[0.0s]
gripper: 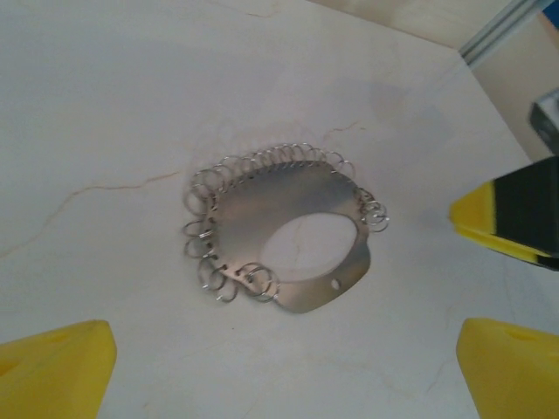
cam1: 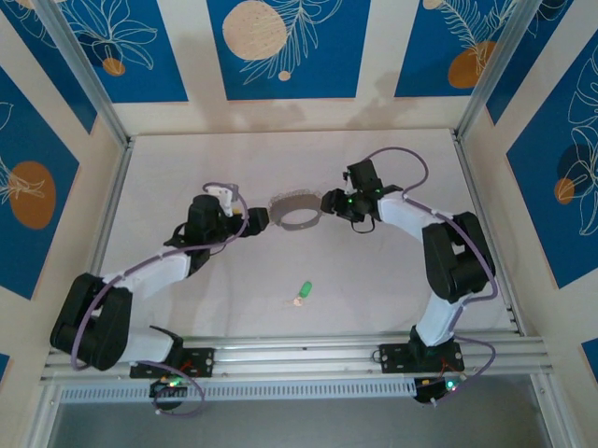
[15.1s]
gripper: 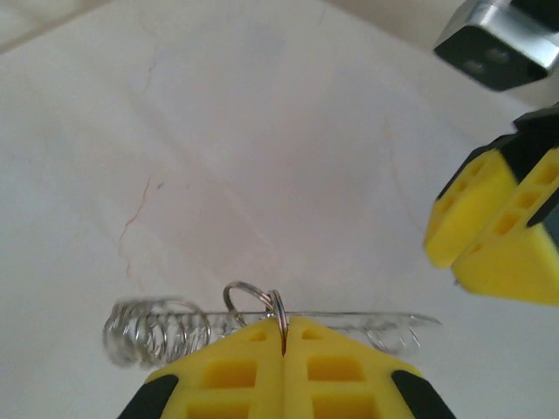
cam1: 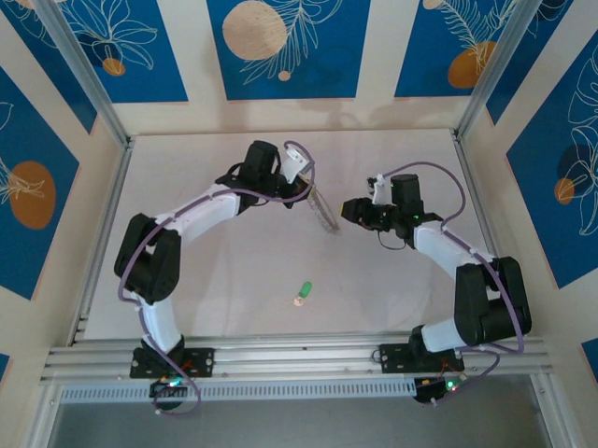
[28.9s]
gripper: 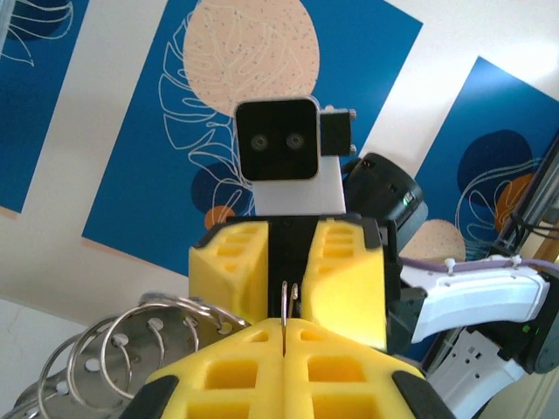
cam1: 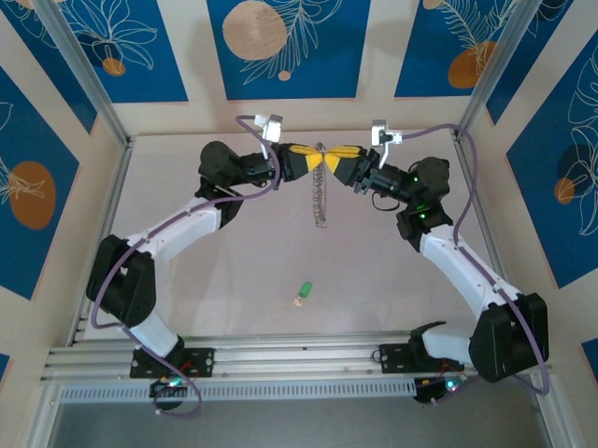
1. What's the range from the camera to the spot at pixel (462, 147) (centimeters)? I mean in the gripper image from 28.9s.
roughly 67.1 cm
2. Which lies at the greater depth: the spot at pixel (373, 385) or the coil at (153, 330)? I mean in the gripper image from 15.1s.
the coil at (153, 330)
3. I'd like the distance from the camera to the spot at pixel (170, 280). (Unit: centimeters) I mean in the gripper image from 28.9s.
roughly 67.7 cm
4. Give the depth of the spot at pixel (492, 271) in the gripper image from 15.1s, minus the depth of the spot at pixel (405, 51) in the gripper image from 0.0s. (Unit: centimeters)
-43.0 cm
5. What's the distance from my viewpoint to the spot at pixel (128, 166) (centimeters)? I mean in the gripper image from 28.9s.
roughly 62.0 cm
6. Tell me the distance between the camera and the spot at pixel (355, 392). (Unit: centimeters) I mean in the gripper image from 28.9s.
roughly 5.9 cm
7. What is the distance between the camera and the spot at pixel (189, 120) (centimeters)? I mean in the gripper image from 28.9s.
roughly 61.1 cm
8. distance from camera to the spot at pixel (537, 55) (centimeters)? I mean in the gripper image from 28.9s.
roughly 64.3 cm
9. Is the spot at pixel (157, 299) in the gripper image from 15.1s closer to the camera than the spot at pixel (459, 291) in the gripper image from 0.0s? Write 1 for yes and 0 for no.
1
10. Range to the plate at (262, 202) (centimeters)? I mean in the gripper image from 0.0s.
roughly 27.4 cm
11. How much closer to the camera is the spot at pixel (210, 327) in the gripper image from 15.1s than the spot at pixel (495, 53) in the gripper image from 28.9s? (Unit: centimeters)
39.0 cm
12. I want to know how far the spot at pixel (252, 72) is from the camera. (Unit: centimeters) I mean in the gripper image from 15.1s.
roughly 40.2 cm
